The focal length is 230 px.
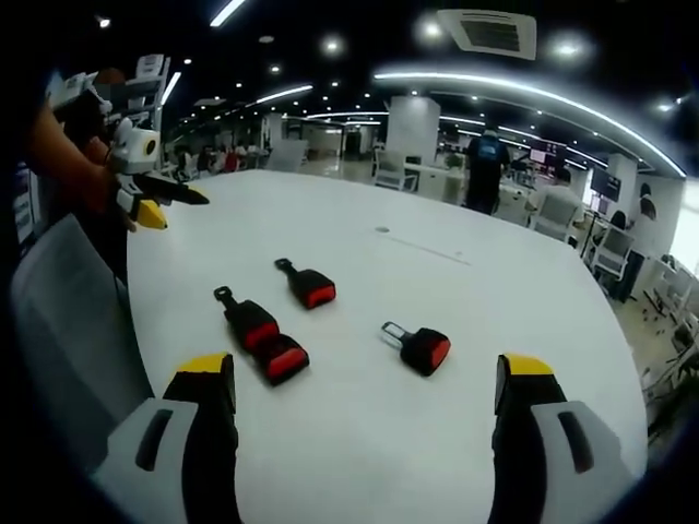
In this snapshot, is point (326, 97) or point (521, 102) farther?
point (326, 97)

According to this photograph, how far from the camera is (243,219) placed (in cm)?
69.2

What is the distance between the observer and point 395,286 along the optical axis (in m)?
0.42

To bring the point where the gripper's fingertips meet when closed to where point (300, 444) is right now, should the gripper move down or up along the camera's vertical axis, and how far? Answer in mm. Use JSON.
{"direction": "down", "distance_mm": 108}

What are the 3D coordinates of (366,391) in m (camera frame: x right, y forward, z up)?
(0.011, 0.221, -0.143)

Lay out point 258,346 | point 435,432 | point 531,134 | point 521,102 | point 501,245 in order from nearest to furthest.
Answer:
point 435,432
point 258,346
point 501,245
point 521,102
point 531,134

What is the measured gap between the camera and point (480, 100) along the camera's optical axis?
11.445 ft

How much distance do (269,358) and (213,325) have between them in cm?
13.3

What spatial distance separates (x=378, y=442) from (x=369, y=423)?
24mm

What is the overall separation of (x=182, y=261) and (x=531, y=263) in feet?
3.12

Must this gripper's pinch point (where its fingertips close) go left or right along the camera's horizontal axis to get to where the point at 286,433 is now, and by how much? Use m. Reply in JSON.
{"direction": "left", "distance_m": 0.069}

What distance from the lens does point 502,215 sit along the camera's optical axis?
233.9 centimetres

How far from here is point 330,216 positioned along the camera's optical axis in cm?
77.5

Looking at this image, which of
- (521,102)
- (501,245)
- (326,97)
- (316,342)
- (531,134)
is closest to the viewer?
(316,342)

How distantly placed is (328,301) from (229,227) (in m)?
0.46

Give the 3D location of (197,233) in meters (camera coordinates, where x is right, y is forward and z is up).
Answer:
(-0.480, 0.576, 0.080)

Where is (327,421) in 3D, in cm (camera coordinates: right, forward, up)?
(-2.8, 18.4, -15.8)

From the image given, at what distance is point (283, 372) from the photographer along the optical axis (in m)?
0.21

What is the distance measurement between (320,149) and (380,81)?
8.536 ft

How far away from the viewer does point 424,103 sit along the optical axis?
444.1cm

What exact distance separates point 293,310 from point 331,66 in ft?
18.79

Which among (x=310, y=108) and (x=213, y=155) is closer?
(x=213, y=155)

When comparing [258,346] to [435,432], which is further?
[258,346]

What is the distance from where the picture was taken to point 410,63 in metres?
3.37

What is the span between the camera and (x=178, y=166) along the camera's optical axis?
3.52 metres

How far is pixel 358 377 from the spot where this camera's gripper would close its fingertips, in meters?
0.13

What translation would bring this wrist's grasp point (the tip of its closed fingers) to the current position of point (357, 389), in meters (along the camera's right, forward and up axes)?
(-0.002, 0.098, -0.079)
